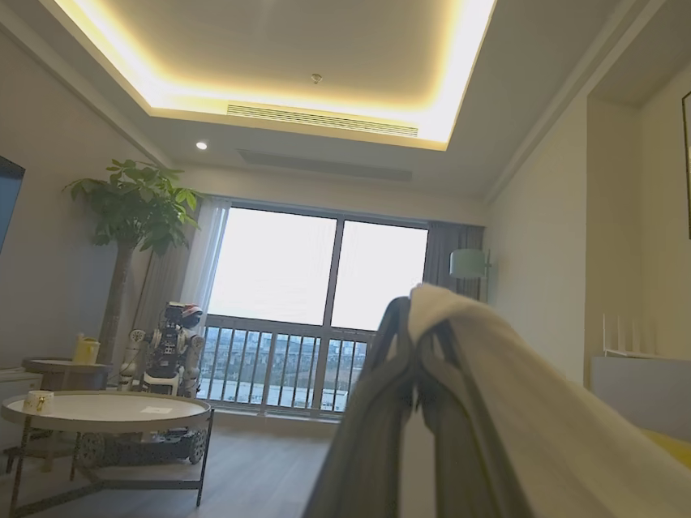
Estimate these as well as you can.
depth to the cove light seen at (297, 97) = 9.5 ft
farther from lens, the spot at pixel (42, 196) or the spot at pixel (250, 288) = The spot at pixel (250, 288)
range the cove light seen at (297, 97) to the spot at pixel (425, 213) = 4.6 ft
